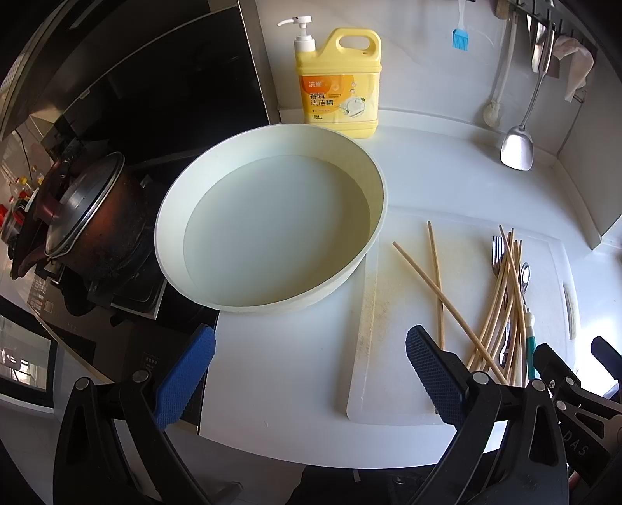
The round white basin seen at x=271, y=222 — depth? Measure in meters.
0.306 meters.
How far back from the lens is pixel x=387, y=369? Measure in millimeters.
219 millimeters.
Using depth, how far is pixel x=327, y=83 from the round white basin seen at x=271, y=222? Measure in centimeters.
24.5 centimeters.
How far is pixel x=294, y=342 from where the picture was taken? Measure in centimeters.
25.2 centimeters.
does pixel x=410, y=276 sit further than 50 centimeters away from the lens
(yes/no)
No.
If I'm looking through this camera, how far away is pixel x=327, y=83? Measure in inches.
12.0 inches.
